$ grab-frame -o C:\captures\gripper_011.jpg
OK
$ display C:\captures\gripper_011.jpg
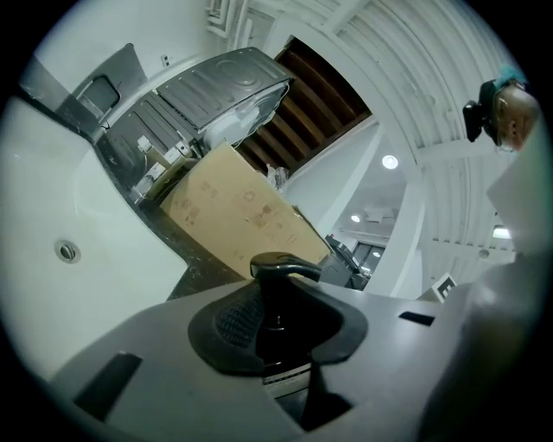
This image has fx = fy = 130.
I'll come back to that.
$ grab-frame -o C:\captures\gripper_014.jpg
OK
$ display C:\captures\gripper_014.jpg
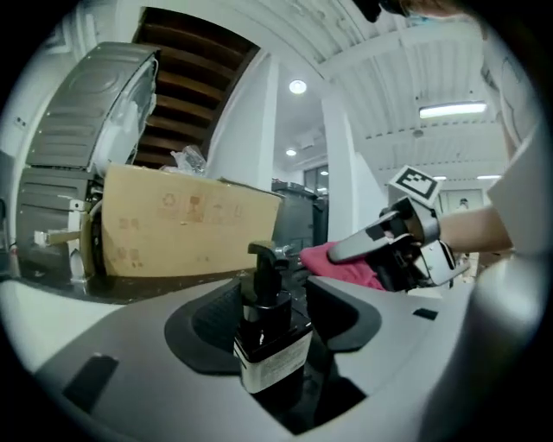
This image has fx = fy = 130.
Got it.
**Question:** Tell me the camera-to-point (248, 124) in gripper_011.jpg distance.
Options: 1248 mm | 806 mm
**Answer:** 806 mm

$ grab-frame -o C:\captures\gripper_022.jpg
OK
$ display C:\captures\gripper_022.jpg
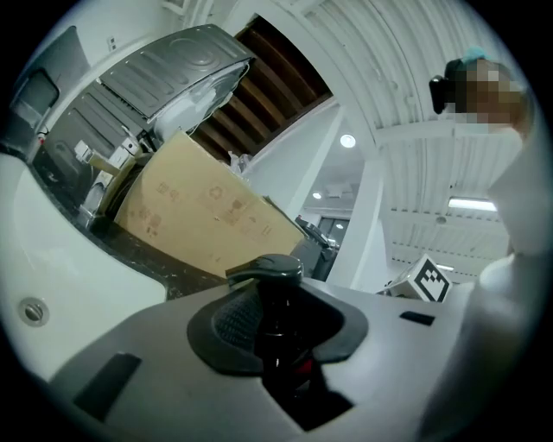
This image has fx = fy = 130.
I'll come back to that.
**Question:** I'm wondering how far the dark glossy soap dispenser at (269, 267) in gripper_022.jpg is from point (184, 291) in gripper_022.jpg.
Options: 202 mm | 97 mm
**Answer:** 202 mm

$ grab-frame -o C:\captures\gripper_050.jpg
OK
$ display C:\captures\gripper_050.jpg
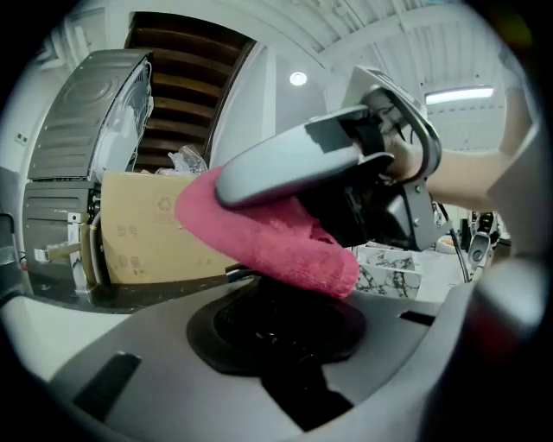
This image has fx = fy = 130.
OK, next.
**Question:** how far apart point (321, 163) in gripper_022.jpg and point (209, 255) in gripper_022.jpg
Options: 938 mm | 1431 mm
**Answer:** 938 mm

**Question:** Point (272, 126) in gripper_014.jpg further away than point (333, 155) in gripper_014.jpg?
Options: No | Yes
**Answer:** No

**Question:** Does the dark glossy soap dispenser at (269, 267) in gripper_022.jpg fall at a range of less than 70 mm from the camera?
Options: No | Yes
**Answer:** No

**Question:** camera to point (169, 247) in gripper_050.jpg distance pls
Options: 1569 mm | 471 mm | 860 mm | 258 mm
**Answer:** 258 mm

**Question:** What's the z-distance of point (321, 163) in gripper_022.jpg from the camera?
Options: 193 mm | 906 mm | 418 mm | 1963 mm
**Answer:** 906 mm

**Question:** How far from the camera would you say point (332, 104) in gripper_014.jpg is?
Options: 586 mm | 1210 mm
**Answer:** 1210 mm

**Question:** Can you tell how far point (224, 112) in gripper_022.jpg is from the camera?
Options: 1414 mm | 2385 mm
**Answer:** 1414 mm

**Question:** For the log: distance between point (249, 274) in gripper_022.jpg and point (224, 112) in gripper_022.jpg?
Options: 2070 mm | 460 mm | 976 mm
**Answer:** 2070 mm

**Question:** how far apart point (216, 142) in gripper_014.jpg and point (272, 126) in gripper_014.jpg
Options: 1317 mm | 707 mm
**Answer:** 1317 mm

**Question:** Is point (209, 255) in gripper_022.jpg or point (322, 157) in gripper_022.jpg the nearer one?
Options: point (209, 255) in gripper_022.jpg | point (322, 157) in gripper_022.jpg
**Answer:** point (209, 255) in gripper_022.jpg

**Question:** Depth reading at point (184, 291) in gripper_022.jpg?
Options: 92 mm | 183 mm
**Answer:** 183 mm

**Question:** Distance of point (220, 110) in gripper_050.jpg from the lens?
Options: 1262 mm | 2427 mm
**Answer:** 1262 mm

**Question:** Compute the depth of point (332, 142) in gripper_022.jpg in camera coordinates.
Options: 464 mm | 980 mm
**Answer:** 980 mm

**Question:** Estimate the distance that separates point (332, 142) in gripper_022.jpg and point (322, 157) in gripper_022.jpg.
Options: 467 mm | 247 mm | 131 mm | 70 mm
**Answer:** 247 mm

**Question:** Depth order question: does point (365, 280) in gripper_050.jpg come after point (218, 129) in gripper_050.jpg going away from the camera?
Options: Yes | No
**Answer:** No

